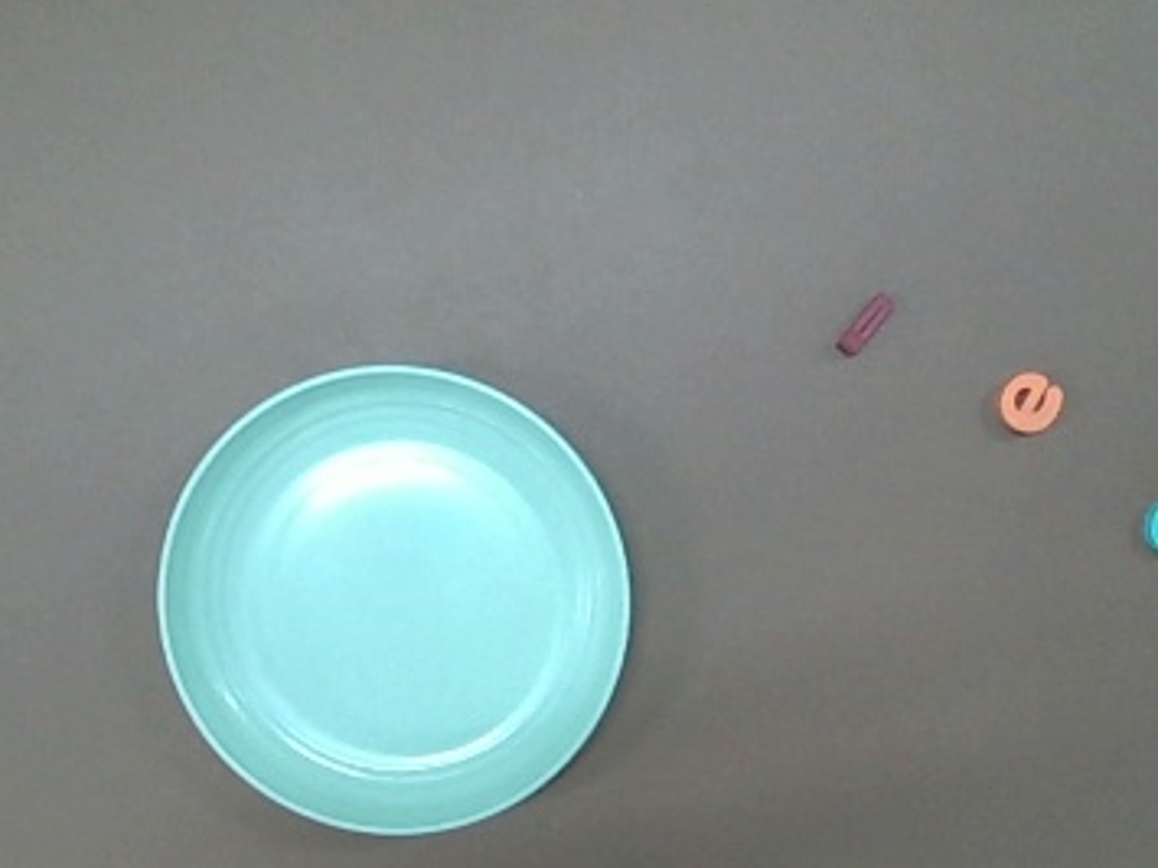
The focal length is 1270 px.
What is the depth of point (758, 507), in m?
0.549
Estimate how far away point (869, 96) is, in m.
0.530
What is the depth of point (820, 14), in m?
0.526
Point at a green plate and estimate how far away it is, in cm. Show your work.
Position in the image: (396, 582)
Opposite edges: (158, 600), (627, 600)
Span in the image = 627 - 158 = 469 px
Real span ≈ 19.7 cm
Distance = focal length · real span / span in the image = 1270 · 19.7 / 469 = 53.3 cm
